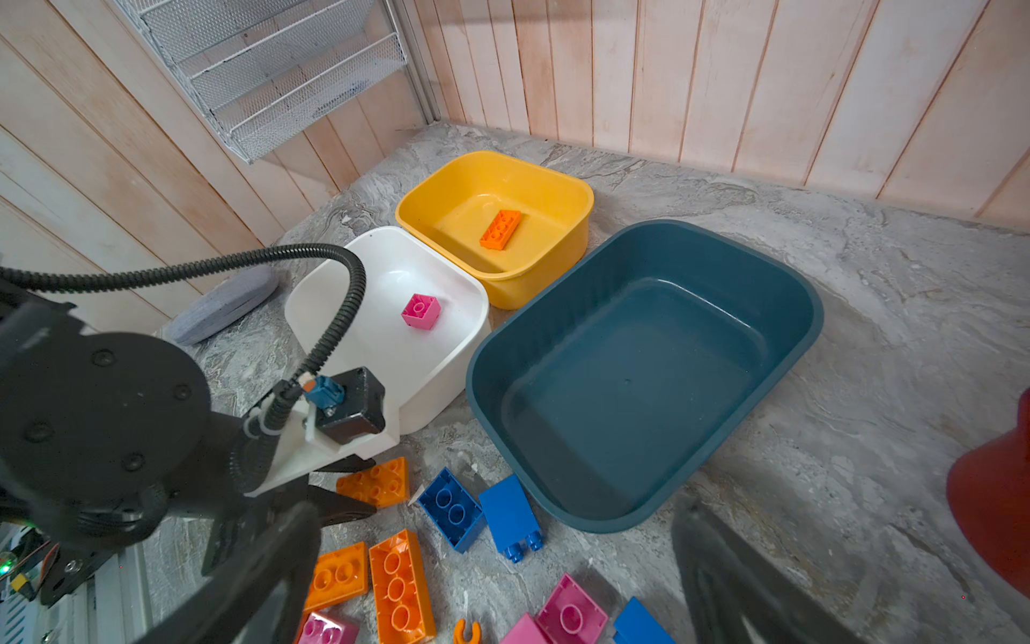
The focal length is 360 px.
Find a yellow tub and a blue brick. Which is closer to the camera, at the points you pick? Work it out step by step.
Yellow tub: pixel (448, 211), depth ≈ 53.6 cm
Blue brick: pixel (448, 504), depth ≈ 27.6 cm
Depths: 27.6 < 53.6
Closer: blue brick
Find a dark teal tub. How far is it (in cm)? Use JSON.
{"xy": [620, 377], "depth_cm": 31.7}
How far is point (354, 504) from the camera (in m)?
0.270
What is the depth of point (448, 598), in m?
0.259
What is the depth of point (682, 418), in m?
0.283
